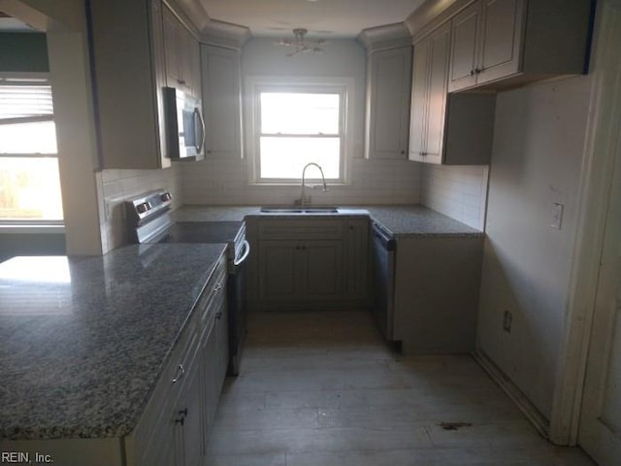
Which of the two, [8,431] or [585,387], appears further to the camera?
[585,387]

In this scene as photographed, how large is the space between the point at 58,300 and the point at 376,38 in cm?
314

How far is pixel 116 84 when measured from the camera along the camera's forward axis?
7.14ft

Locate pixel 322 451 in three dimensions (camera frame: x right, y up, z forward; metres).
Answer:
(0.06, -1.03, 2.00)

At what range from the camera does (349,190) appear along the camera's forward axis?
4.14 meters

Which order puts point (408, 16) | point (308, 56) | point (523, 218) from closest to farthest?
point (523, 218) → point (408, 16) → point (308, 56)

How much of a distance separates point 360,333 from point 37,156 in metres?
3.05

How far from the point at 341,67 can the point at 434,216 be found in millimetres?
1627

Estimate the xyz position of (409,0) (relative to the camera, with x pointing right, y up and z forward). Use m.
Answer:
(0.67, 1.56, 2.85)

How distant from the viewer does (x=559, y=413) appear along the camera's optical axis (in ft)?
6.72

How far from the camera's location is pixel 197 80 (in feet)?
10.8

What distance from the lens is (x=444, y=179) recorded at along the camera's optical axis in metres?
3.57

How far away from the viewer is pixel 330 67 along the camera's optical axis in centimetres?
391

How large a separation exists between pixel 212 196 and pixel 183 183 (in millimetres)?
298

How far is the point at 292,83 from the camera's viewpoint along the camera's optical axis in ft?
13.0

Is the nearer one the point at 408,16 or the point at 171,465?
the point at 171,465

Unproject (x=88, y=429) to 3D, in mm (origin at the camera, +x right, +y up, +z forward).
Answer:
(-450, -399, 859)

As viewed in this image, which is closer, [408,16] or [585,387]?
[585,387]

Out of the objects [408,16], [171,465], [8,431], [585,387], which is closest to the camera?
[8,431]

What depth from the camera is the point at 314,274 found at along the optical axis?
365cm

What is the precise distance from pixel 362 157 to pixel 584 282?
8.01ft

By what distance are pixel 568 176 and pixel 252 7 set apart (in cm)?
228

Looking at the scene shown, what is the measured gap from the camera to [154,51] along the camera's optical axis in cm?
219
